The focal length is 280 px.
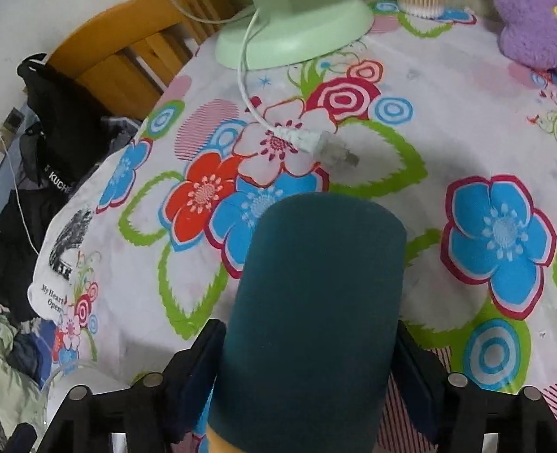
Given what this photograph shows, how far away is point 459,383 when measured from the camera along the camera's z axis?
5.9 centimetres

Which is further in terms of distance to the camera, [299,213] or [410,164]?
[410,164]

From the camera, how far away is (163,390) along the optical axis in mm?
66

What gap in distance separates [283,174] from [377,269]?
9.9cm

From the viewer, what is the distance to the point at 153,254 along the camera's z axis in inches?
7.18

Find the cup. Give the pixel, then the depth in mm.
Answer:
(311, 332), 77 mm

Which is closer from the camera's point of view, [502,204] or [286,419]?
[286,419]

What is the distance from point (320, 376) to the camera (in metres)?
0.070

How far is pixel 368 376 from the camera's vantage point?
0.240 feet

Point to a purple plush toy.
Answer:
(553,13)

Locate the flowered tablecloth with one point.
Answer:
(477,135)

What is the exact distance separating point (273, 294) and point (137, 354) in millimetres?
136

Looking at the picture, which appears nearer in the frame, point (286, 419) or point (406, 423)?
point (286, 419)

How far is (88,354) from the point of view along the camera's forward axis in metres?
0.175

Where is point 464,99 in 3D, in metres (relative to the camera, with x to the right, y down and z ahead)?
(0.130, -0.096, 0.150)

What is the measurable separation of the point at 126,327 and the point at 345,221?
0.562 ft

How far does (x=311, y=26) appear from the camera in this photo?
0.205m

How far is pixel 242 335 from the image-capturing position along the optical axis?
0.285 feet

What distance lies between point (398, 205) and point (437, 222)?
0.077ft

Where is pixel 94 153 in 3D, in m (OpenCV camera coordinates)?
(-0.522, -0.216, 0.636)
